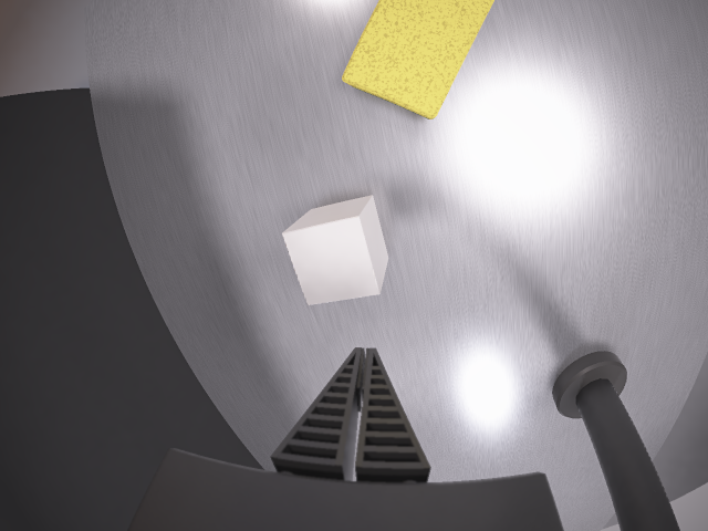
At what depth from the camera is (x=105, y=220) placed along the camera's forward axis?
1.633ft

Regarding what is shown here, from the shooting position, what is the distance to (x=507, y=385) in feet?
0.975

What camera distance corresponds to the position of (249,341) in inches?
13.10

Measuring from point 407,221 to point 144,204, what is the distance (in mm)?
268

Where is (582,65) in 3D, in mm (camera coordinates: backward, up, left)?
(-167, 153, -167)

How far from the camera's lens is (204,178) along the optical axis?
265 millimetres

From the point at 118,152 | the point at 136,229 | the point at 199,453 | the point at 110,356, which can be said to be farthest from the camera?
the point at 199,453

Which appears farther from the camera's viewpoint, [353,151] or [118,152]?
[118,152]

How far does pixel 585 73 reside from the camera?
169 millimetres

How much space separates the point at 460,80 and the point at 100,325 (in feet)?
2.106

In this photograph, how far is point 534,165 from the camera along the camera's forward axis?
0.686ft

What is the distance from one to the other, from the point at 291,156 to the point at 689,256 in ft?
1.291

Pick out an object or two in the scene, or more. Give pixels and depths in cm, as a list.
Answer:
- sponge [415,51]: 16.6 cm
- block [339,251]: 20.1 cm

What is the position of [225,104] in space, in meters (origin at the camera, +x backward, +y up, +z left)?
(-0.235, 0.133, 0.110)

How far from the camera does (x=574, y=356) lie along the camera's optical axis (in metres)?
0.269

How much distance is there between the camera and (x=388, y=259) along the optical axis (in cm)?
26.4

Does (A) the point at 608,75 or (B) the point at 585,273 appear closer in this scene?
(A) the point at 608,75

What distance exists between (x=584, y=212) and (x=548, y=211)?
35 millimetres
